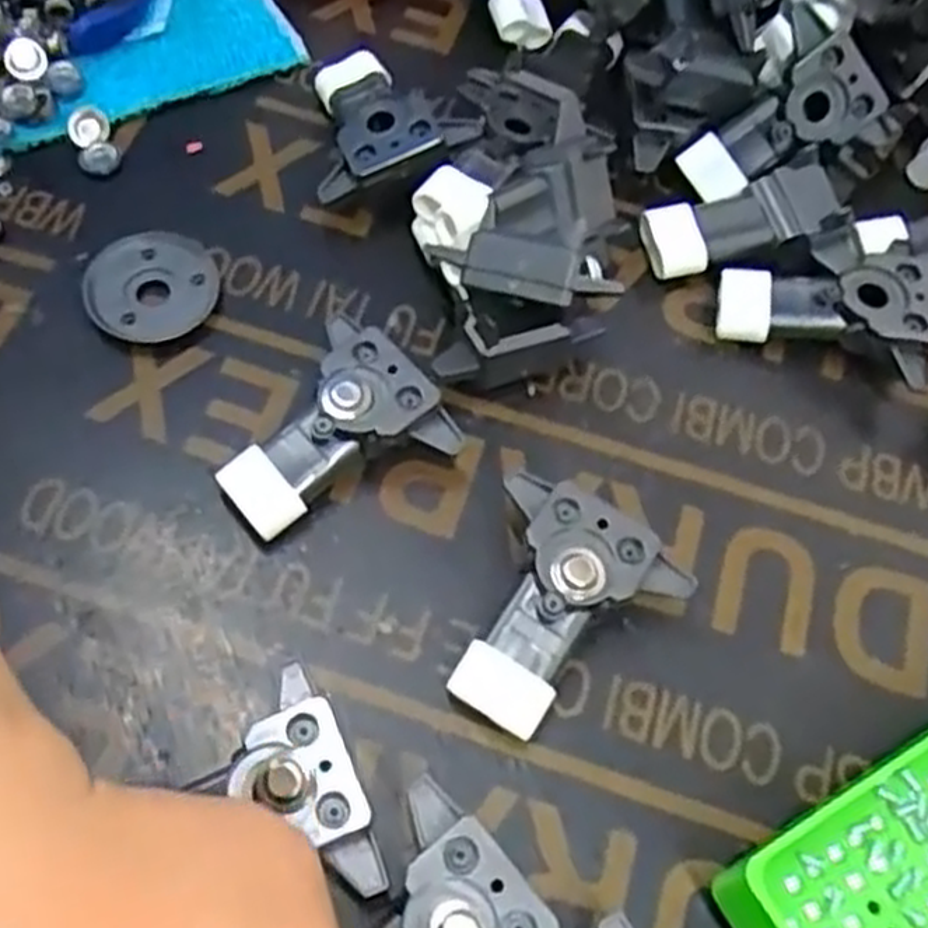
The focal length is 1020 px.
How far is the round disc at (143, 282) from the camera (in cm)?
33.7
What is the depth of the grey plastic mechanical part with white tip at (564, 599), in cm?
28.3
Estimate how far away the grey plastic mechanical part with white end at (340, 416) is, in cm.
30.4
